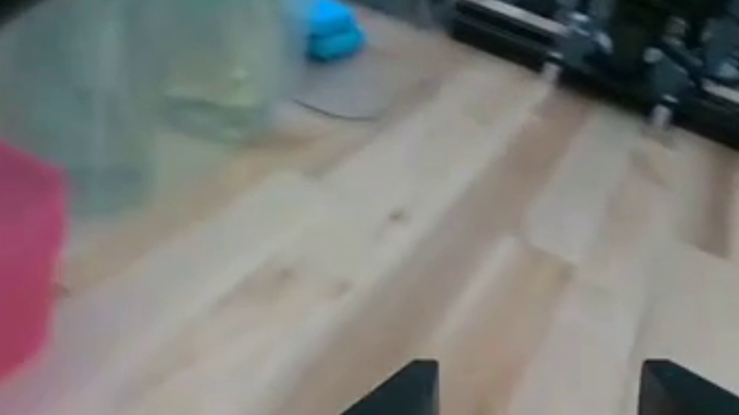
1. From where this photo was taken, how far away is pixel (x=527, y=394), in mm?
The depth is 299 mm.
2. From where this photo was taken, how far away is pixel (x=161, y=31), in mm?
The depth is 327 mm.
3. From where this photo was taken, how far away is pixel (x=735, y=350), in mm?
The depth is 349 mm.
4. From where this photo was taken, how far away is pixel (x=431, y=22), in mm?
The depth is 717 mm.
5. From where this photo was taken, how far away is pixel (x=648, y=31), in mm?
The depth is 615 mm.
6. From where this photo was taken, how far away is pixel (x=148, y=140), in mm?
The depth is 357 mm.
